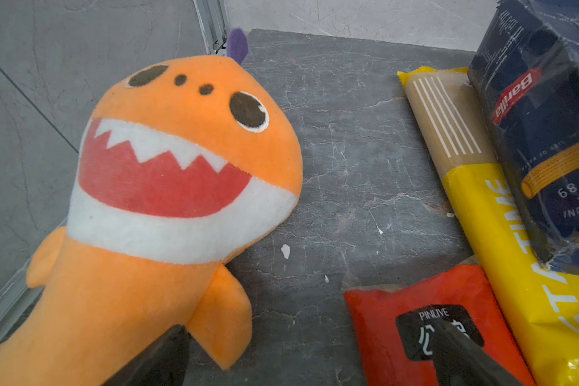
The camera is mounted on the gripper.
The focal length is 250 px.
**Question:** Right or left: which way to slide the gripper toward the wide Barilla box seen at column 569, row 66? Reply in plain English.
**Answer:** For alignment with the wide Barilla box, the direction of travel is right.

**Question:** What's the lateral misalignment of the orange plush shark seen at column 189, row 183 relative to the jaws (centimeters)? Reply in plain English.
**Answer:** The TCP must translate sideways to align with the orange plush shark, by 5.2 cm left.

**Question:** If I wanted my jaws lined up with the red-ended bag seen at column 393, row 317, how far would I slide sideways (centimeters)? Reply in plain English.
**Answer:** The horizontal offset in the image from the tool tip to the red-ended bag is 4.4 cm right.

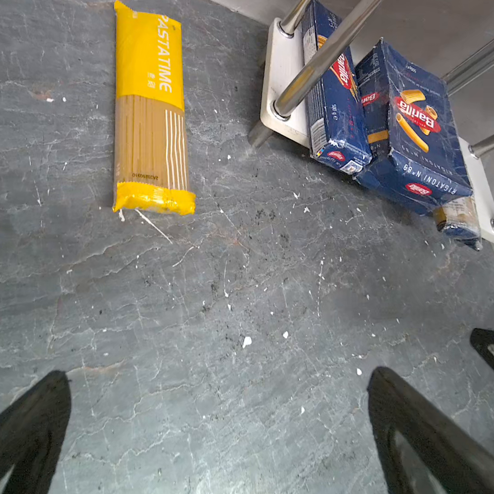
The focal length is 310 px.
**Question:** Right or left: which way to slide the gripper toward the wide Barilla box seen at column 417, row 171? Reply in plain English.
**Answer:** For alignment with the wide Barilla box seen at column 417, row 171, the direction of travel is right.

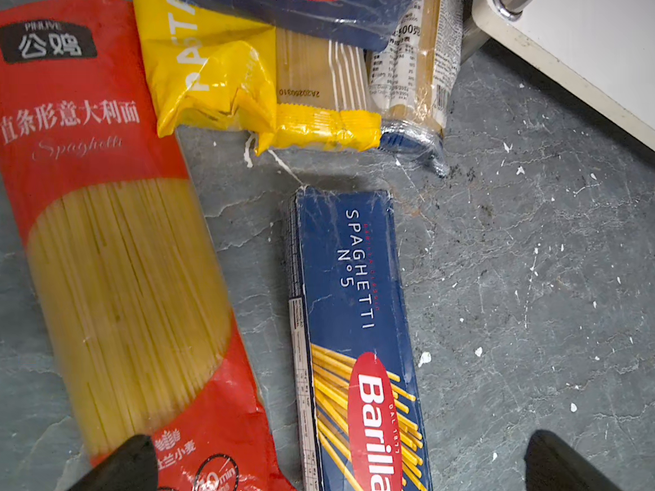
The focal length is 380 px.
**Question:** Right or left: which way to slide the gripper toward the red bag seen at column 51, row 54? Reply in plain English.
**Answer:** For alignment with the red bag seen at column 51, row 54, the direction of travel is left.

